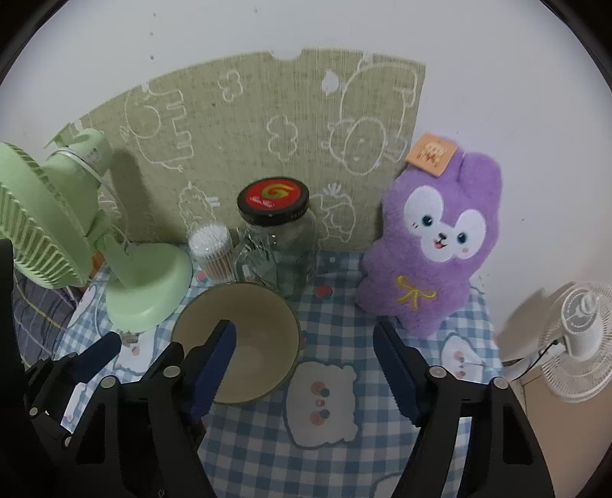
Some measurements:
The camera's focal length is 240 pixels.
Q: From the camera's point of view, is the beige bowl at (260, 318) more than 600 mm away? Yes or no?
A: No
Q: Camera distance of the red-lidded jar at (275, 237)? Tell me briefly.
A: 223 mm.
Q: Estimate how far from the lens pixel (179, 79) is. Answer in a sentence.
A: I'd estimate 180 mm.
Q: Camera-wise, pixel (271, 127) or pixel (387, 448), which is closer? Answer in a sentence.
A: Pixel (387, 448) is closest.
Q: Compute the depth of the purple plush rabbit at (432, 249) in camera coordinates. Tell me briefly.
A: 201 mm or so.
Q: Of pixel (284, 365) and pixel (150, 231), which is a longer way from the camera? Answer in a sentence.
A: Pixel (150, 231) is further.
